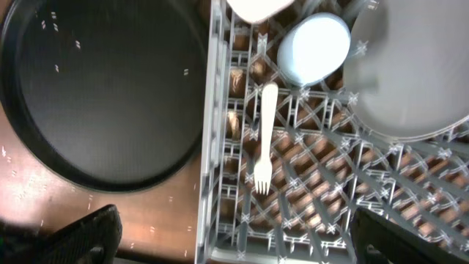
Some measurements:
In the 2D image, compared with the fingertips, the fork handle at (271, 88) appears higher.
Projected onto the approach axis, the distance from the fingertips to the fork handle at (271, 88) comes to 25 centimetres.
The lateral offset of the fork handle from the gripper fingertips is 5 centimetres to the right.
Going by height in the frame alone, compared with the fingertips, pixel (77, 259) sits lower.
